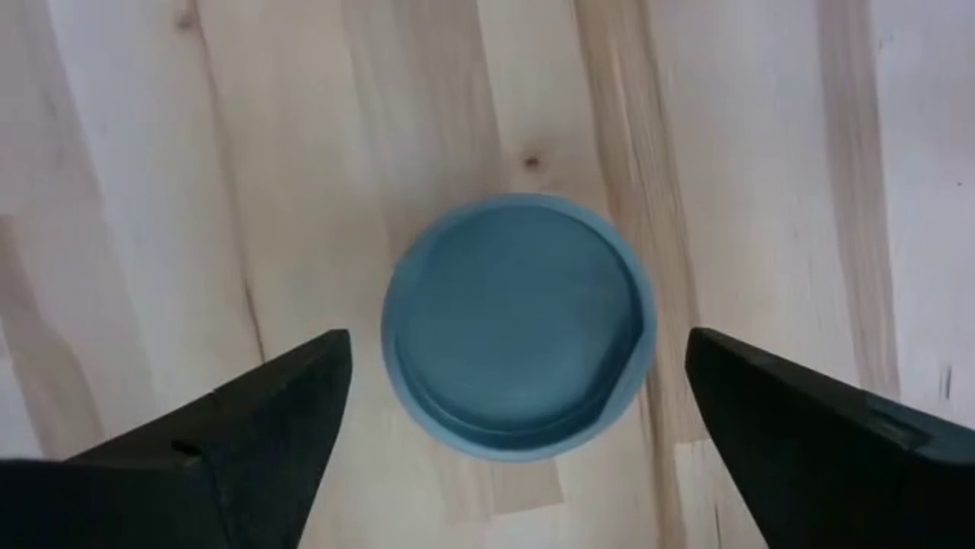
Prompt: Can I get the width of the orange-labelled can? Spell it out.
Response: Six centimetres.

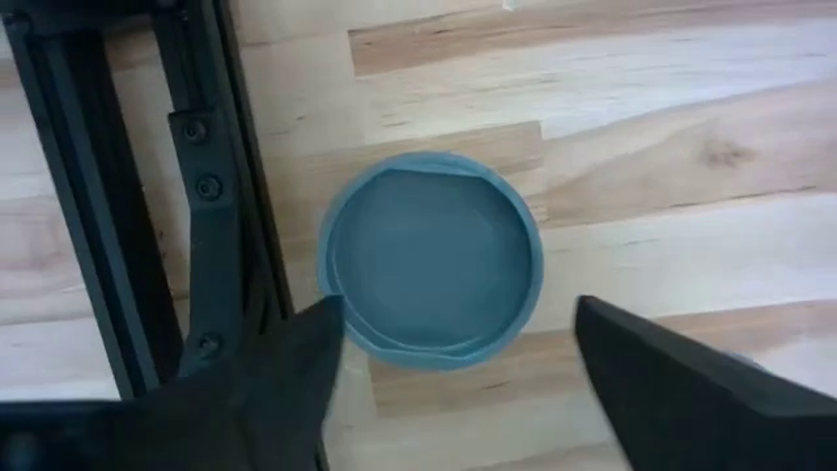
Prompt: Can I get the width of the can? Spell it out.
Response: Six centimetres.

